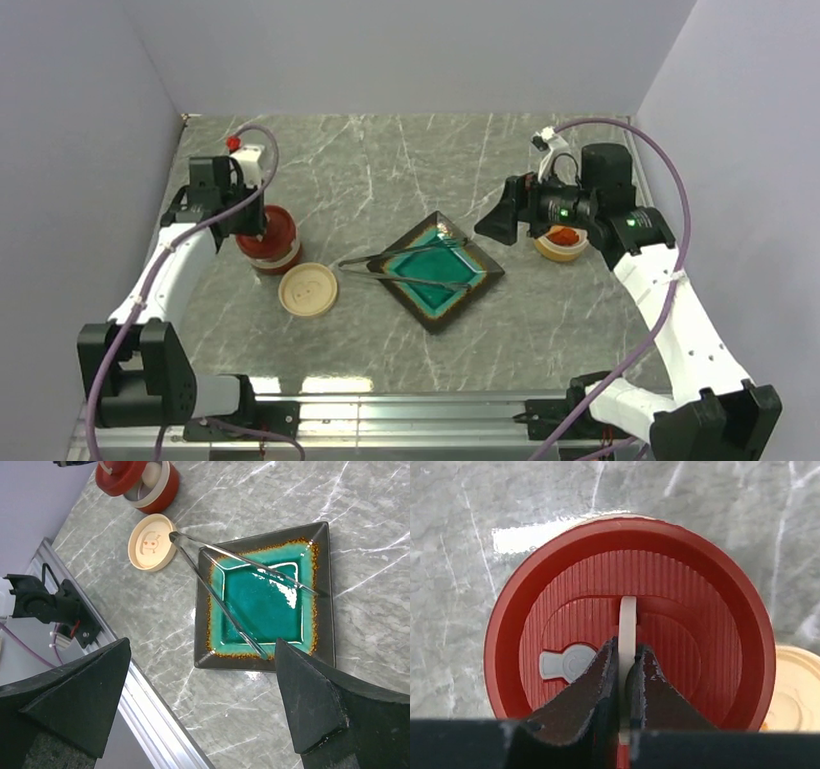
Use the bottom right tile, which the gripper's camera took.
Prompt: What's the distance from my viewpoint to pixel (600, 681), in centimeters? No need to be exact.
Response: 11cm

Prompt: What's the range from the camera to pixel (795, 703), in centimeters? No need to be exact.
Response: 27cm

Prompt: Say the depth of the round red lid at (628, 626). Report lengths in centimeters. No need to be exact.
Response: 14cm

